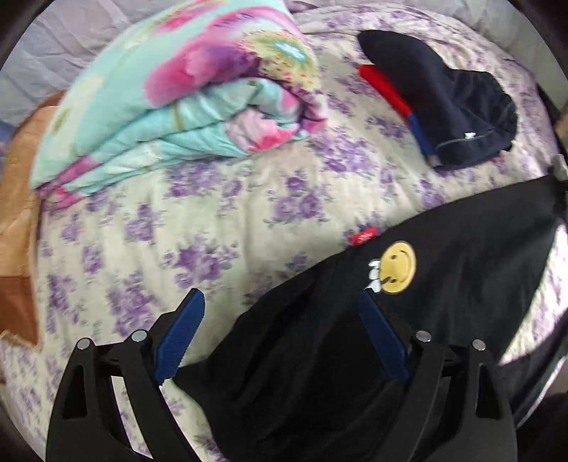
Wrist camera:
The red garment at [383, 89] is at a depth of 0.246 m.
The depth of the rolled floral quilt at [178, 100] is 0.155 m.
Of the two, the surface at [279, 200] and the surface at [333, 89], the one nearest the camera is the surface at [279, 200].
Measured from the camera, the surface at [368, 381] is 0.125 m away.
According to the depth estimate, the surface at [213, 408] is 0.117 m from the camera.
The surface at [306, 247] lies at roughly 0.176 m from the camera.
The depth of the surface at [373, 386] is 0.123 m.
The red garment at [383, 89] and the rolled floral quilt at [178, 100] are 0.277 m apart.
